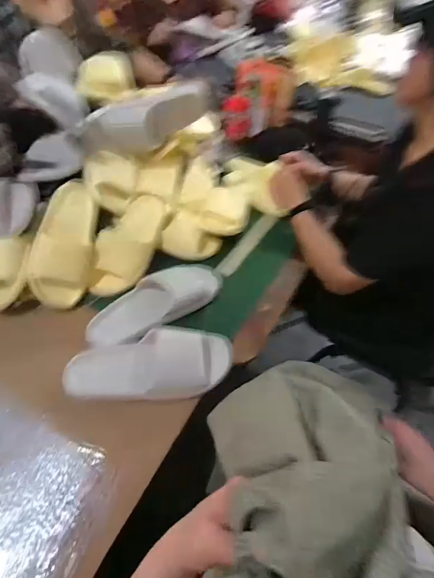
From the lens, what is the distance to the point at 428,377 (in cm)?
113.1

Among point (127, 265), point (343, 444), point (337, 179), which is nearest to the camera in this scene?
point (343, 444)

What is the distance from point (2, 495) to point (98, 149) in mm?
643

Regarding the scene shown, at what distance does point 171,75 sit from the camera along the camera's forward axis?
131.1 cm

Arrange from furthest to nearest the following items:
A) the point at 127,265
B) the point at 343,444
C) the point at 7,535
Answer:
the point at 127,265 > the point at 7,535 > the point at 343,444

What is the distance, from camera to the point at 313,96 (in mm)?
1224

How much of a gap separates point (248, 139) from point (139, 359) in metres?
1.044

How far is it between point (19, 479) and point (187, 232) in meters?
0.547

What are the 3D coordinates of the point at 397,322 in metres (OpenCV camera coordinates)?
(0.646, 0.122, 1.165)

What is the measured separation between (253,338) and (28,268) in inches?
17.90

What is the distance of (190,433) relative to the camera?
516 millimetres

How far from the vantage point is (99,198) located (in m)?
0.714

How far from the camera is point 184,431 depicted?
0.516 meters

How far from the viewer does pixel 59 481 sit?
443 millimetres

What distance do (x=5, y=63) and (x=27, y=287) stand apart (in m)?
0.882

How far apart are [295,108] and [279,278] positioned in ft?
2.715

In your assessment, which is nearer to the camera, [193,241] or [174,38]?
[193,241]

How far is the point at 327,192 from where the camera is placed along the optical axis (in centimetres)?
100.9

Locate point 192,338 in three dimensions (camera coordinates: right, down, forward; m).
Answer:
(-0.043, 0.089, 0.577)

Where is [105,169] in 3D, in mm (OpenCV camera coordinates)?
(-245, -260, 728)

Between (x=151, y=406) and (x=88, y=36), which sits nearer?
(x=151, y=406)

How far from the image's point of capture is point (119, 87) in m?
0.769

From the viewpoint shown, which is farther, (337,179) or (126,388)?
(337,179)
